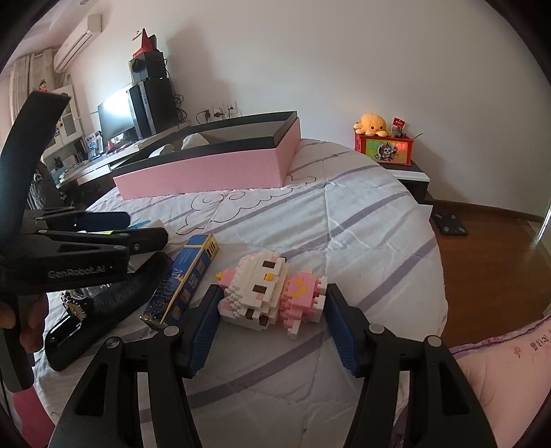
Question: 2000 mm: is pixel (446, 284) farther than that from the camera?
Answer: no

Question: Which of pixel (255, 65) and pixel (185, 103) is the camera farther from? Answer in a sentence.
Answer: Pixel (185, 103) is further away.

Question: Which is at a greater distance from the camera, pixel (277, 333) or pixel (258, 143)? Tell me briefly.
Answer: Pixel (258, 143), I'd say.

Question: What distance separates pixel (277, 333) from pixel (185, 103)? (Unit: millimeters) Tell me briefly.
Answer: Best guess: 1581 mm.

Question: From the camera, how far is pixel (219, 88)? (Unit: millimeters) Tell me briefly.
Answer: Approximately 1097 mm.

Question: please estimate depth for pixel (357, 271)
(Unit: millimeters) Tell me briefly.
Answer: Roughly 123 mm from the viewpoint.

